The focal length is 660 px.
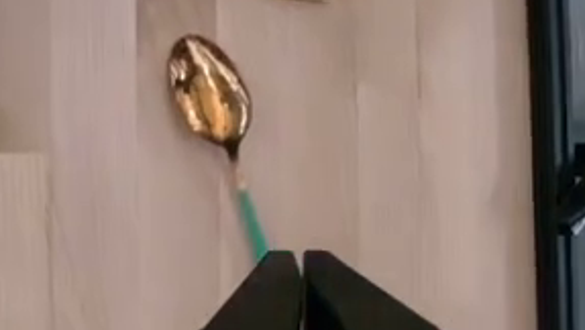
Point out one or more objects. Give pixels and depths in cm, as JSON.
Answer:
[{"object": "gold spoon", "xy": [208, 94], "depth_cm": 37.0}]

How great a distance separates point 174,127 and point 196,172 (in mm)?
29

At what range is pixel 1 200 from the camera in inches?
12.89

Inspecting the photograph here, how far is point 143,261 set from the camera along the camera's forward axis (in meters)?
0.360

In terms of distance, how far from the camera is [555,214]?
0.480 m

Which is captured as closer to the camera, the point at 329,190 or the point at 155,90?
the point at 155,90

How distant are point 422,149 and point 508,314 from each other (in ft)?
0.444

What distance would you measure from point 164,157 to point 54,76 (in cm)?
7.4

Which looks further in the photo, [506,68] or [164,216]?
[506,68]

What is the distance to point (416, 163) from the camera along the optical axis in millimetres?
446

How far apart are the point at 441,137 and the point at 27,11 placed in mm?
274

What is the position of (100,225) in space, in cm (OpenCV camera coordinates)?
(-10.4, 3.3, 35.0)

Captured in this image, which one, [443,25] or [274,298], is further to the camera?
[443,25]

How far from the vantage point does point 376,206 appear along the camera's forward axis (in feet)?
1.412

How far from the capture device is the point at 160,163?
367 millimetres

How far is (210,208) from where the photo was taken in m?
0.379

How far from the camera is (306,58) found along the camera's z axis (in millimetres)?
412

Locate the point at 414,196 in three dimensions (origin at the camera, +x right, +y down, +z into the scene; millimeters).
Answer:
(80, 21, 445)
